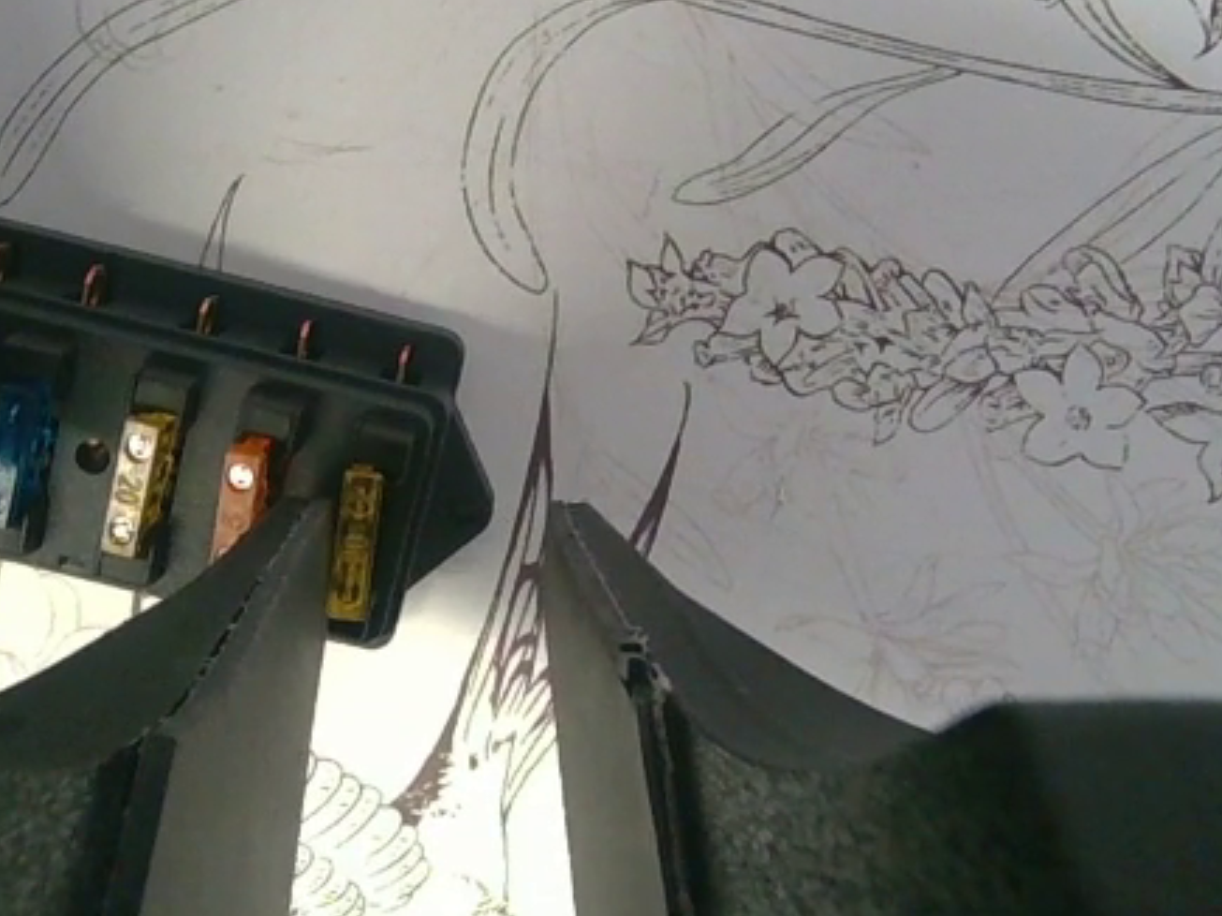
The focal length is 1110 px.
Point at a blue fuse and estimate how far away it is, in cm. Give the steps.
Position in the image: (23, 431)
Endpoints: (4, 526), (33, 380)
Size in the image = √((33 − 4)² + (526 − 380)²) = 149 px
True size ≈ 2.1 cm
Distance from the camera = focal length × true size ÷ size in the image = 1110 × 2.1 ÷ 149 = 15.6 cm
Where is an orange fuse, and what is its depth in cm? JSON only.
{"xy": [248, 465], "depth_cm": 15.1}
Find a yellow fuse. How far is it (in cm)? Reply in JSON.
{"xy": [360, 507], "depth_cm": 15.5}
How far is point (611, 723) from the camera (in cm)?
9.4
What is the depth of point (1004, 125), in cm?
17.0
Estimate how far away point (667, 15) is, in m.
0.169
